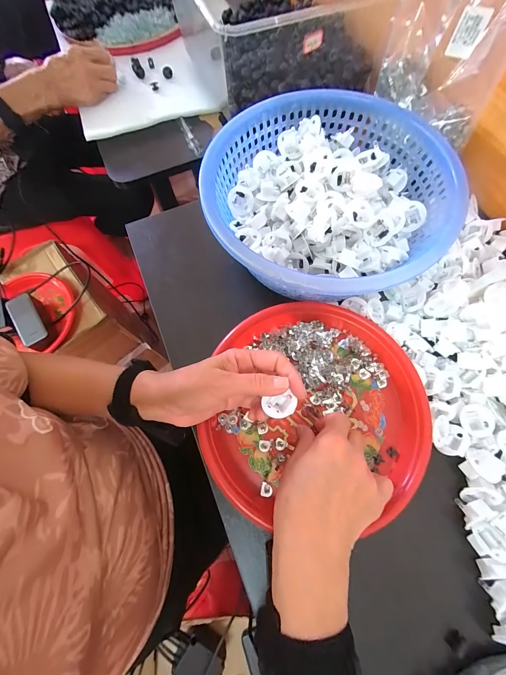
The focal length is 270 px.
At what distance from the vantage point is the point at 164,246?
1.308 ft

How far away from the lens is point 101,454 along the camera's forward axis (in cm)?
30.2

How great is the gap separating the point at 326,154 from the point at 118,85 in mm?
465

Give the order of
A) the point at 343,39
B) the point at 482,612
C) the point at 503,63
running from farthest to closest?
the point at 343,39 > the point at 503,63 > the point at 482,612

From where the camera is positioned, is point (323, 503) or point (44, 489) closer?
point (323, 503)

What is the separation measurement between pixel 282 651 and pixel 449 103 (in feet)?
1.968

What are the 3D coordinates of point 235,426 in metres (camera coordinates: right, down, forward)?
(-0.020, 0.101, 0.306)

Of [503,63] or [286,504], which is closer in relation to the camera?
[286,504]

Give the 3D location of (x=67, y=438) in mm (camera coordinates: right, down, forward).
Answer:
(-191, 104, 277)

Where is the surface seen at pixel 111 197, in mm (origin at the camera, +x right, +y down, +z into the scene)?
(-375, -371, 712)

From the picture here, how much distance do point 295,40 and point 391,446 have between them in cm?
66.2

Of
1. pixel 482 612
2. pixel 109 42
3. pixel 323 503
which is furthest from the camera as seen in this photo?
pixel 109 42

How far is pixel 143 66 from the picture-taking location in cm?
52.1

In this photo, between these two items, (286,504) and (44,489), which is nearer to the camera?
(286,504)

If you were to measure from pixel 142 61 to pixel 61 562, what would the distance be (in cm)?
81.0

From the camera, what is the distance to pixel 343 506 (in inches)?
7.75

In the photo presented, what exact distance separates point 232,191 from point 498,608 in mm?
504

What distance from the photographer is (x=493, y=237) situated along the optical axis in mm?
365

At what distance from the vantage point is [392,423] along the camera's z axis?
0.994 ft

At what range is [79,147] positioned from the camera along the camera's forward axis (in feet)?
1.924

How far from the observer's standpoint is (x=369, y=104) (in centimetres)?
33.7

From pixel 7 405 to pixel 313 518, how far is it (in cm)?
27.1

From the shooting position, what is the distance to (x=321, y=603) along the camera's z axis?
166 mm
